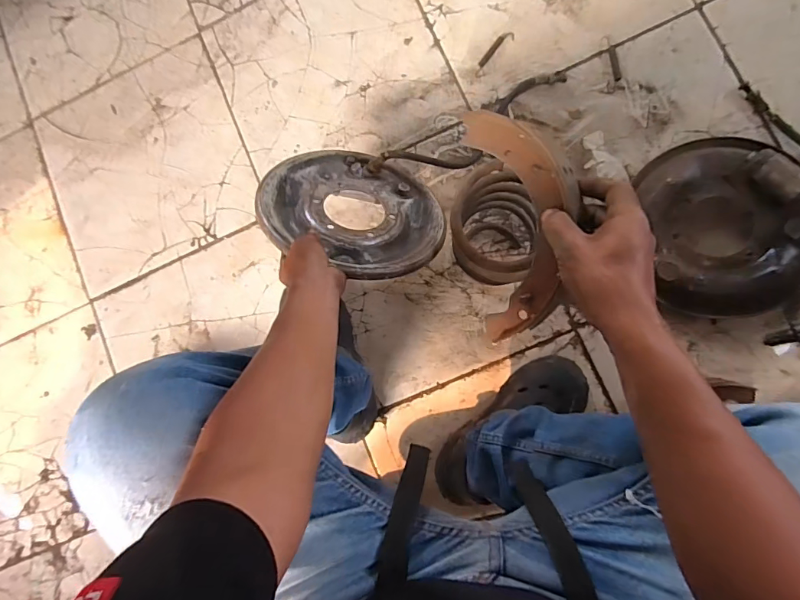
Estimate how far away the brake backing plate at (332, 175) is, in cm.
63.8
